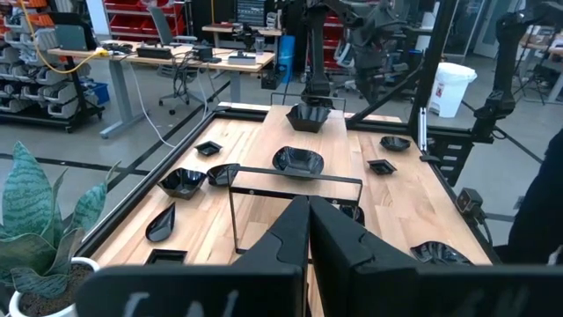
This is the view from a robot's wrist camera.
1. How far from the camera would you say the spot at (x=84, y=255) is in inches? Just the number.
18.9
2. Give the depth of the spot at (x=478, y=102) relative to the camera. Measure in inches. Just the number.
141.9
3. distance camera the spot at (x=273, y=218)
Measure in inches. Just the number.
23.0
